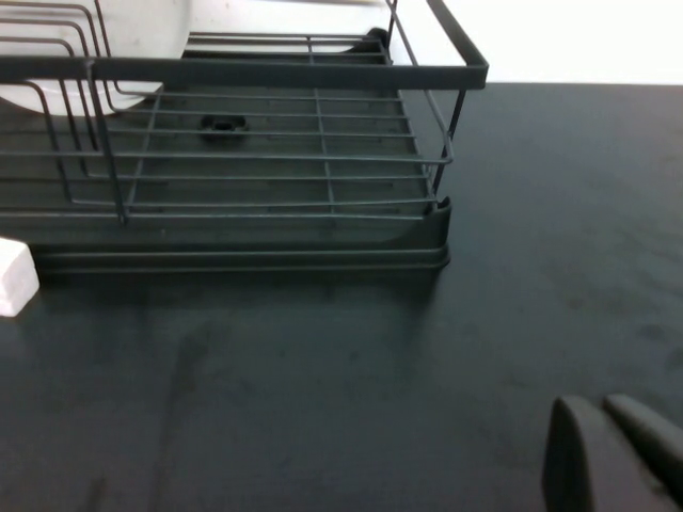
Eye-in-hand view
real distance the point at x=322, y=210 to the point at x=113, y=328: 16.0 centimetres
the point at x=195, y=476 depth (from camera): 30.2 centimetres
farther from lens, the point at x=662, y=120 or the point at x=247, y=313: the point at x=662, y=120
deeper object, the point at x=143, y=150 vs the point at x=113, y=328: the point at x=143, y=150
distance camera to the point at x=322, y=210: 44.6 centimetres
